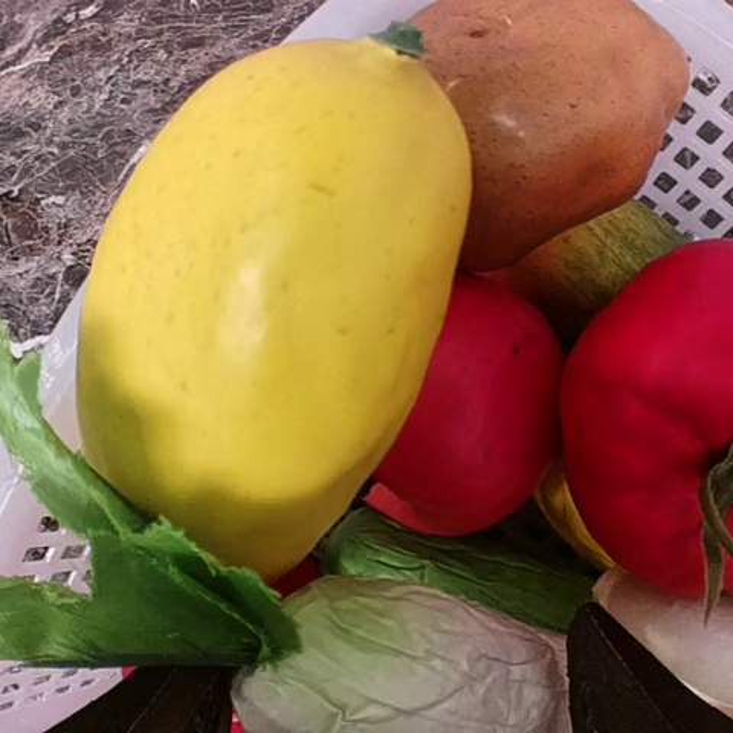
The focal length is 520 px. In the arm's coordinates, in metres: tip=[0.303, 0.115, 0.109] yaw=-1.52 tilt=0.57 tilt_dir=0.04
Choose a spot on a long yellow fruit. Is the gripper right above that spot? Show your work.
Long yellow fruit: at (278, 251)
Where the gripper would land: (403, 633)
Gap right in the picture ≈ -0.013 m
Gap up in the picture ≈ 0.059 m
Picture right, in the arm's axes = (cos(yaw), sin(yaw)) = (cos(-1.52), sin(-1.52)) = (0.051, -0.999)
Picture up, in the arm's axes = (-sin(yaw), cos(yaw)) = (0.999, 0.051)
Move = gap right · picture right + gap up · picture up = -0.013 · (0.051, -0.999) + 0.059 · (0.999, 0.051) = (0.058, 0.016) m
New position = tip + move = (0.303, 0.115) + (0.058, 0.016) = (0.361, 0.131) m
Distance to move = √(0.058² + 0.016²) = 0.060 m
Lined up (within 0.02 m)? 0.060 ≥ 0.02, so no
